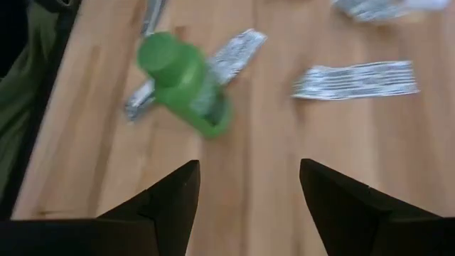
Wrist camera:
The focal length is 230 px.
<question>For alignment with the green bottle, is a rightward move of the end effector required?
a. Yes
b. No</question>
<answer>b</answer>
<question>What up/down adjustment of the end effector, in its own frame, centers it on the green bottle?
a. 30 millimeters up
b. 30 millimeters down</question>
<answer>a</answer>
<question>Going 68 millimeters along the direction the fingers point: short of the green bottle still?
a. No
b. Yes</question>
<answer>a</answer>
